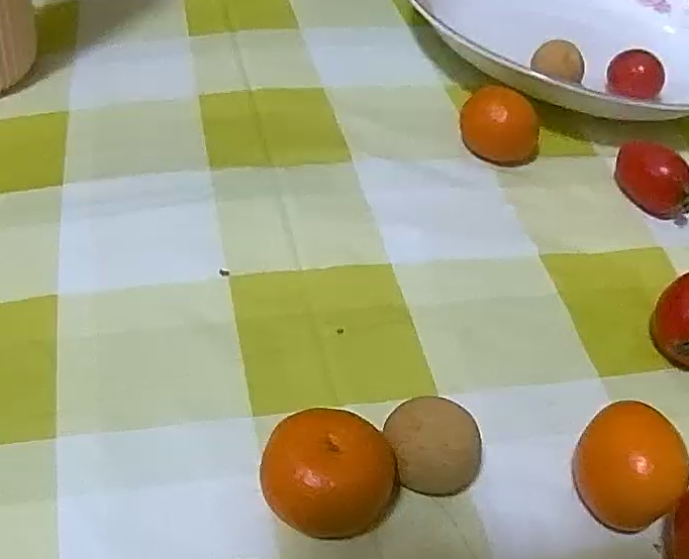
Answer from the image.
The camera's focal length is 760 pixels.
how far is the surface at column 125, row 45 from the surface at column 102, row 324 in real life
0.182 m

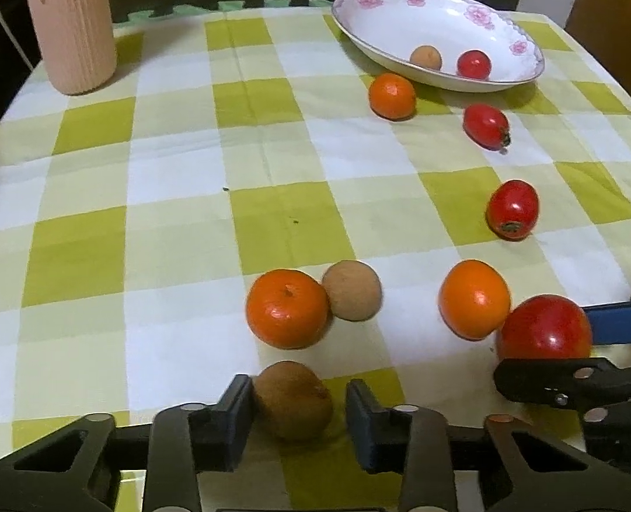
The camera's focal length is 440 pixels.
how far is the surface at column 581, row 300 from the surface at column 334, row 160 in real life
0.165 m

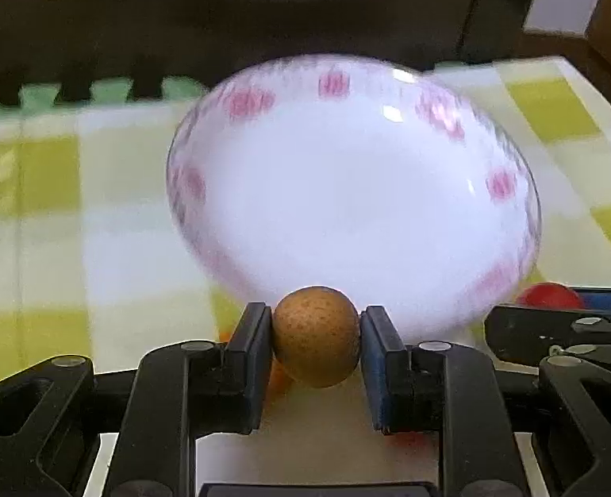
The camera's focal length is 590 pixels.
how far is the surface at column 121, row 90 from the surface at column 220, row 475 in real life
0.238 m

